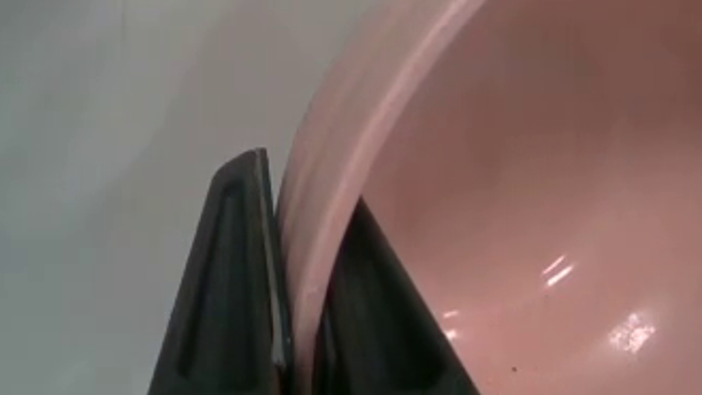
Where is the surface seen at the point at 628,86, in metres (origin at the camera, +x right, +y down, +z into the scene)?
(0.056, -0.023, 0.156)

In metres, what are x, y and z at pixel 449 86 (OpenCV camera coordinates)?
(0.018, -0.021, 0.139)

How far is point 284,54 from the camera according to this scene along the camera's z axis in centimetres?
15.9

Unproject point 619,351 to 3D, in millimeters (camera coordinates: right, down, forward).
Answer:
(60, 35, 169)

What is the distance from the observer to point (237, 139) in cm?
16.3

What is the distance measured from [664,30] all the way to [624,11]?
0.037 ft

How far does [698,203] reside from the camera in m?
0.17

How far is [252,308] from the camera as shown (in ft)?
0.28

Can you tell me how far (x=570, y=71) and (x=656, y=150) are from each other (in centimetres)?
3.1

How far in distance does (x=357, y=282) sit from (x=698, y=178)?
0.11m

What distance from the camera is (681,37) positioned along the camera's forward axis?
150 millimetres

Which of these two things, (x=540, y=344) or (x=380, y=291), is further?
(x=540, y=344)

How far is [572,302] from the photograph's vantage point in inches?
6.65

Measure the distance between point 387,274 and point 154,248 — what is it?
85mm

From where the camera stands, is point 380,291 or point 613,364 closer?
point 380,291

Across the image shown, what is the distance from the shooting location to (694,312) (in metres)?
0.17

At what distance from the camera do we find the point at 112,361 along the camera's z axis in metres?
0.17

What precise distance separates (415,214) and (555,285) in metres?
0.04

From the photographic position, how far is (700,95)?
0.523 feet
